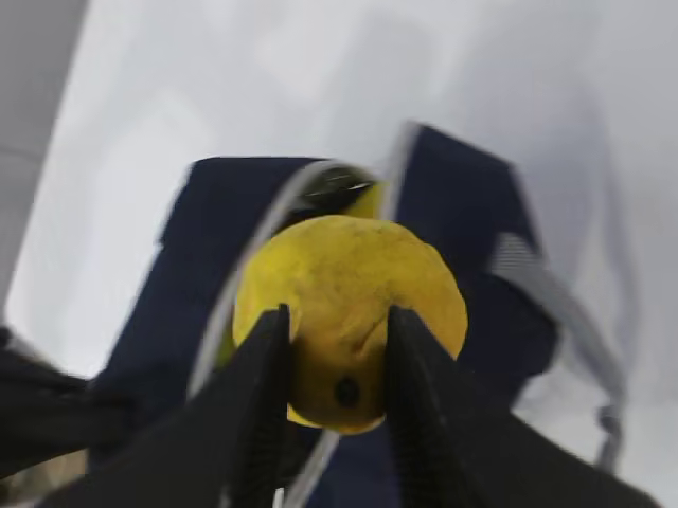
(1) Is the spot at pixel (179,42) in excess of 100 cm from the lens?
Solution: No
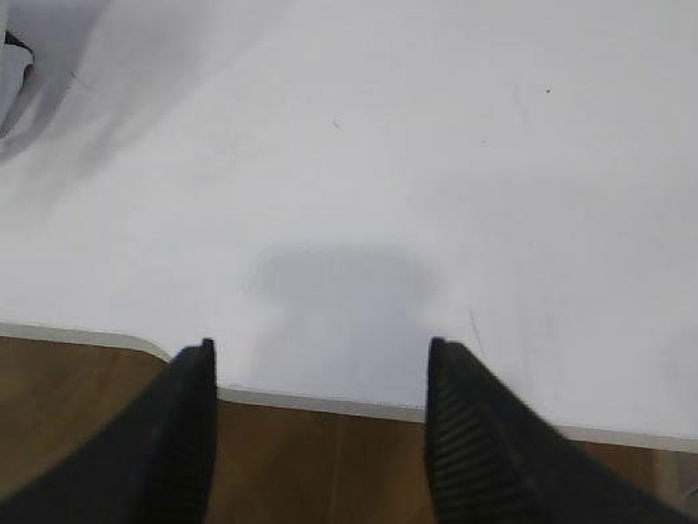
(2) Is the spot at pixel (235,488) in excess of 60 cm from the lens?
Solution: Yes
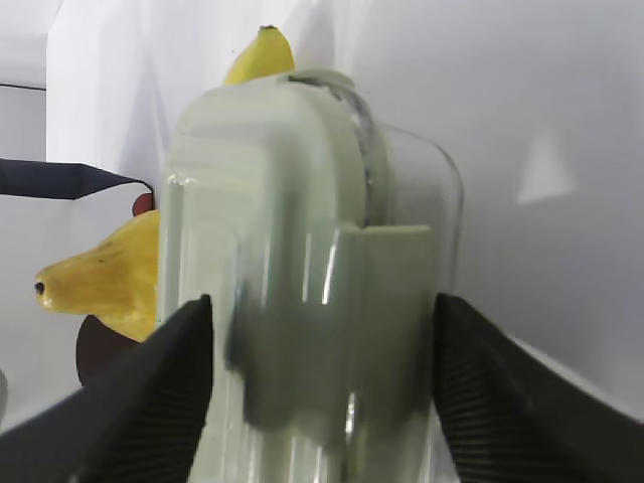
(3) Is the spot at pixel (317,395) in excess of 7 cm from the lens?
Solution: Yes
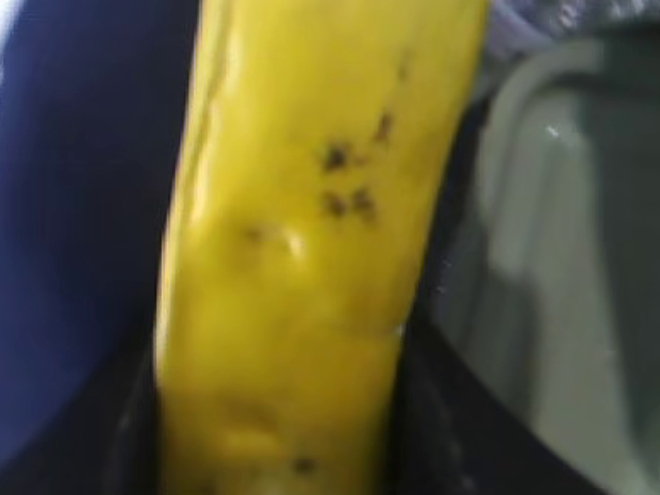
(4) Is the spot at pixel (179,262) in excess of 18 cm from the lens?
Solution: No
